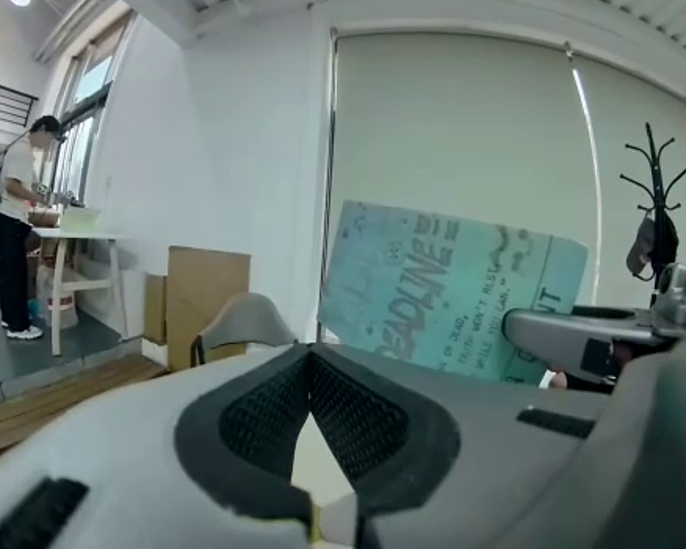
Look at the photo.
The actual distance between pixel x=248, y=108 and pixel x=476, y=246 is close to 1.52 m.
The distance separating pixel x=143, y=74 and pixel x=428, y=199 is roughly 2.66 m.
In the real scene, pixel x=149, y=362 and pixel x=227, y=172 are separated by 1.40 m, point to point.
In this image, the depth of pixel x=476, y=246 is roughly 0.17 m.
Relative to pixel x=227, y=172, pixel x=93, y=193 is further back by 0.25 m.
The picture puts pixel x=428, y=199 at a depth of 1.26 m.
